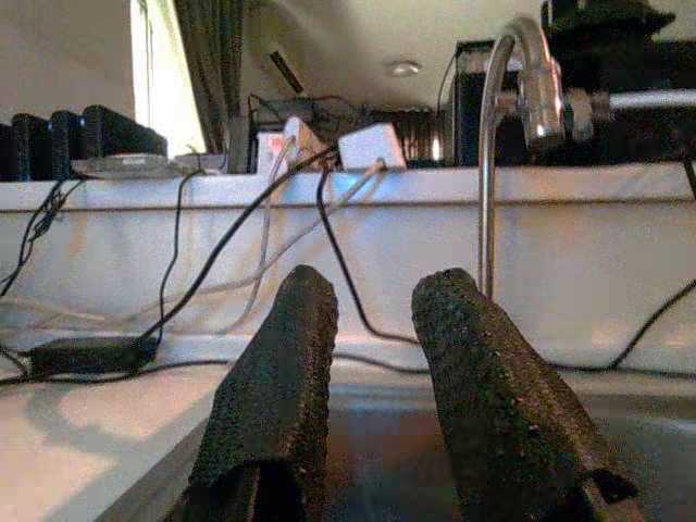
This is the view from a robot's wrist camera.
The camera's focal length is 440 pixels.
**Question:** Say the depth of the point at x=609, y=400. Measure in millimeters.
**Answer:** Estimated at 426 mm.

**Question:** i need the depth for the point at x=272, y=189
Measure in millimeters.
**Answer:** Approximately 490 mm.

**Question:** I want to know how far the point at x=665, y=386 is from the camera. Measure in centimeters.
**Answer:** Roughly 45.3 cm.

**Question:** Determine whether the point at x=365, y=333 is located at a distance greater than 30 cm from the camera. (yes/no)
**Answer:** Yes

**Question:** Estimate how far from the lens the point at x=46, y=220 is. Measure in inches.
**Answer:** Around 20.2 in.

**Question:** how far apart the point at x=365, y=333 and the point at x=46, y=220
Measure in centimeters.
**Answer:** Close to 40.7 cm.

